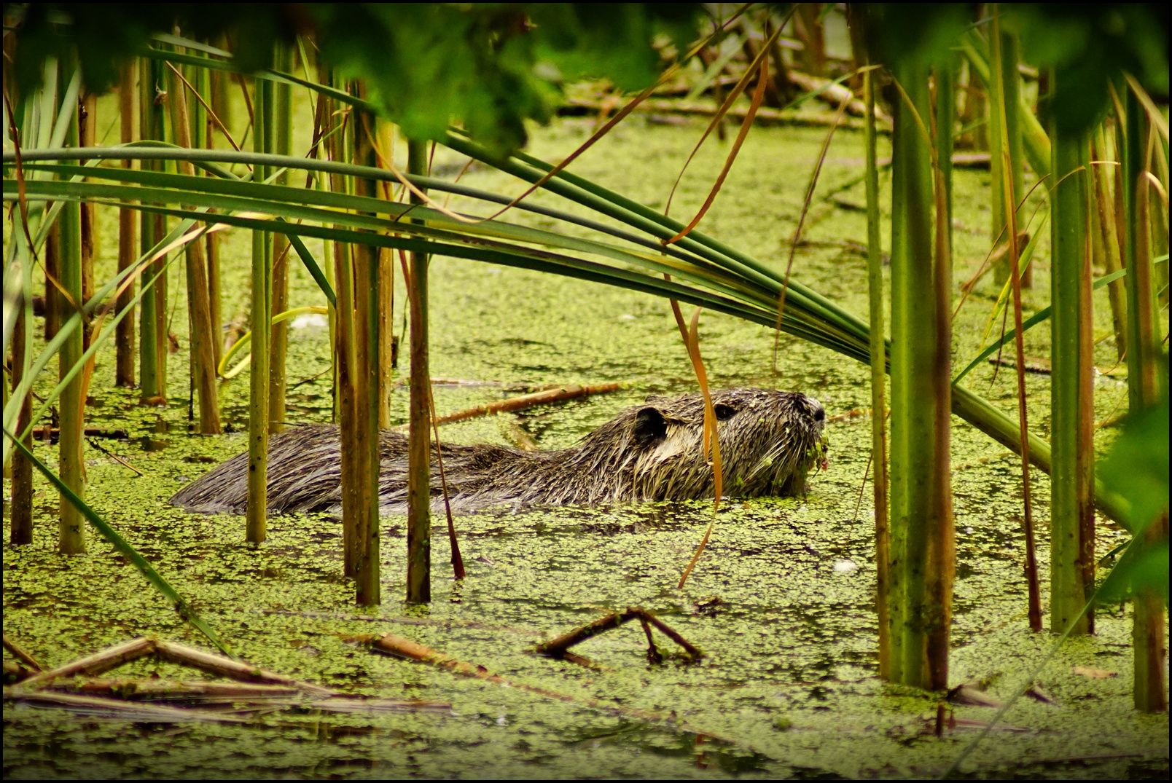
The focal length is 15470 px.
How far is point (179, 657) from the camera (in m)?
8.58
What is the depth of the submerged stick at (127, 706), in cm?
829.8
